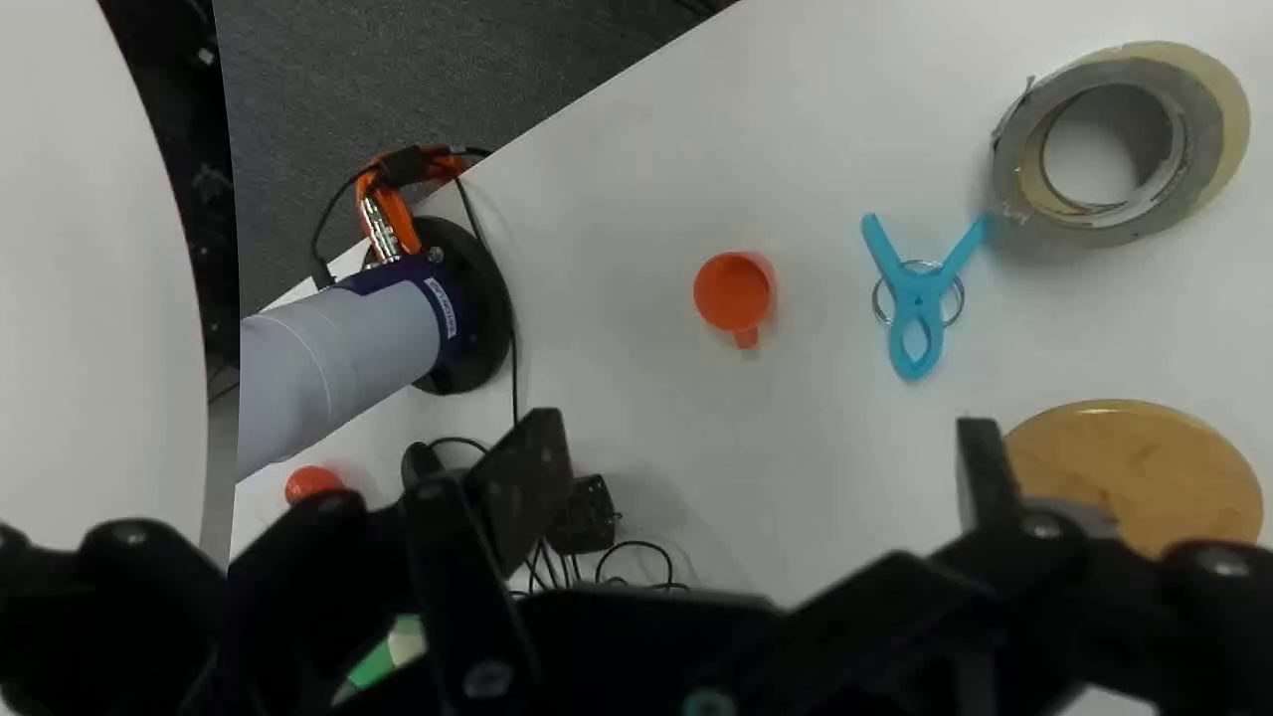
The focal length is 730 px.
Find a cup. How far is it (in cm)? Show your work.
Position in the image: (734, 291)
Opposite edges: (734, 252), (734, 345)
Size in the image = 345 − 252 = 93 px
Actual size ≈ 7.0 cm
Depth = focal length × actual size / size in the image = 730 × 7.0 / 93 = 54.9 cm
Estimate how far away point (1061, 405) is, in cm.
55.0
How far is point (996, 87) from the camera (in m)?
0.488
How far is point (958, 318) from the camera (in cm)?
54.3
